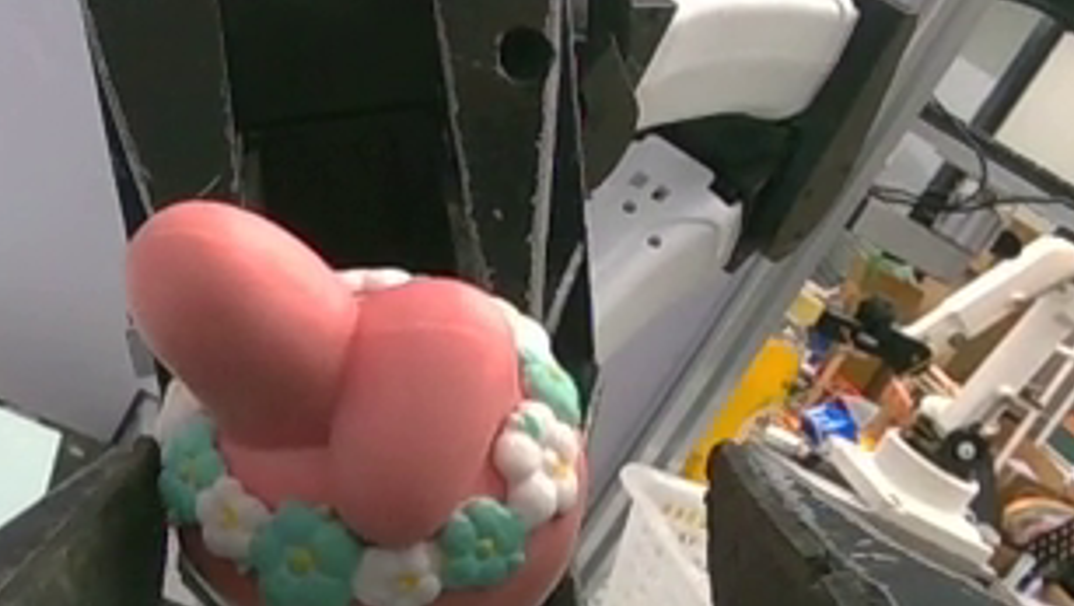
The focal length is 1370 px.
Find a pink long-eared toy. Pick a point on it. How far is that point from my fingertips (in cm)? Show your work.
Where the fingertips would meet: at (428, 471), depth: about 14.9 cm
Pink long-eared toy: at (369, 436), depth: about 12.5 cm
Forward = object depth - fingertip depth = 12.5 - 14.9 = -2.4 cm
Right of the fingertips: about -0.5 cm
Down from the fingertips: about -0.6 cm
Straight-line distance = sqrt(forward^2 + right^2 + down^2) = sqrt((-2.4)^2 + (-0.5)^2 + (-0.6)^2) = 2.5 cm
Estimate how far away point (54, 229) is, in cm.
77.8
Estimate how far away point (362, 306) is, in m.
0.130
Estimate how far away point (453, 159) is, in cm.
19.3
